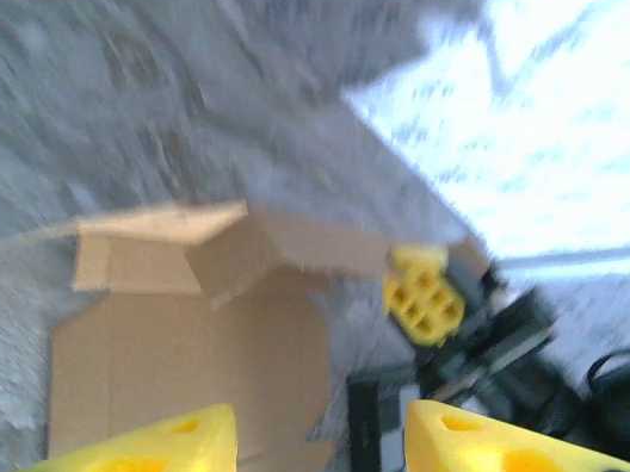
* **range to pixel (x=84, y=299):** 12.1 in
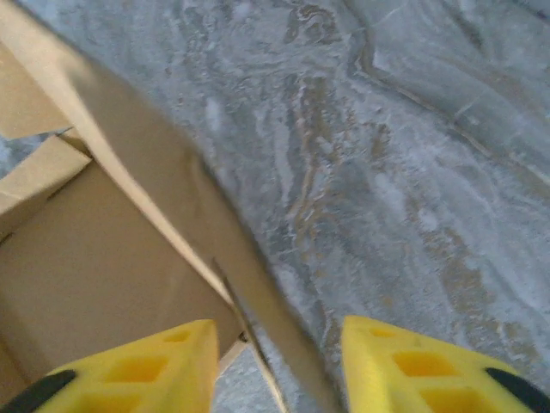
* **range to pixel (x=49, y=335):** 9.6 in
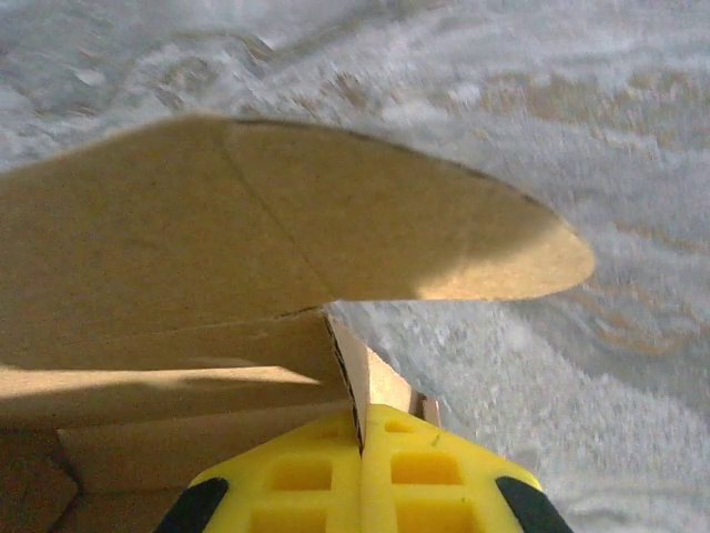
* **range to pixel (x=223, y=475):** 2.6 in
